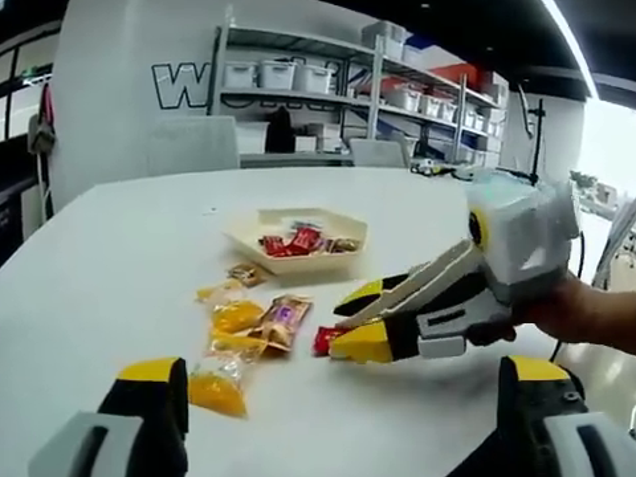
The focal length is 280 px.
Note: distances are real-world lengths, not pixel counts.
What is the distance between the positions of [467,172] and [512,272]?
1.524 meters

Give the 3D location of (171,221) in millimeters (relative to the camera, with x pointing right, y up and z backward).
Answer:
(-298, 33, -513)

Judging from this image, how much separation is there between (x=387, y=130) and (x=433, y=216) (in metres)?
2.935

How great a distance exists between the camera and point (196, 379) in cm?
17.1

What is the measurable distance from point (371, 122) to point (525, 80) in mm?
4052

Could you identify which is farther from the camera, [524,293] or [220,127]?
[220,127]

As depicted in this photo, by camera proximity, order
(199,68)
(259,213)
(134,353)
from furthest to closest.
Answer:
(199,68) → (259,213) → (134,353)

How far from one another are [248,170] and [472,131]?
3825 mm

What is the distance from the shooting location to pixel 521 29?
7.152ft

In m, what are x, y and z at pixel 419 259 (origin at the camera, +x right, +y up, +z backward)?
(0.157, -0.032, -0.415)

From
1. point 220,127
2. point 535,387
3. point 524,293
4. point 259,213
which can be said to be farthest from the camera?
point 220,127

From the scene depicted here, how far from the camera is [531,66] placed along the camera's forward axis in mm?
3130

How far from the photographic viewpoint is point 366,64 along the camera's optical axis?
9.234 feet

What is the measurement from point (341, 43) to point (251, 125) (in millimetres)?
1185

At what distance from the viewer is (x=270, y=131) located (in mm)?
2565

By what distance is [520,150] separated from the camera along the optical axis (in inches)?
159.50

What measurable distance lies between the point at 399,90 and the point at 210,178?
106.05 inches

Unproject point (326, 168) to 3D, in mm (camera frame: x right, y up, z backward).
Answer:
(38, 325, -1285)

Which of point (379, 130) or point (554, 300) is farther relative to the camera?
point (379, 130)

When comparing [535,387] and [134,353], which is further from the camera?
[134,353]

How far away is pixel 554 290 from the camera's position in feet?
0.482

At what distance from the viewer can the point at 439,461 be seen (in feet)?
0.406

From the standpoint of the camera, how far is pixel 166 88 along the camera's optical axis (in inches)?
82.12
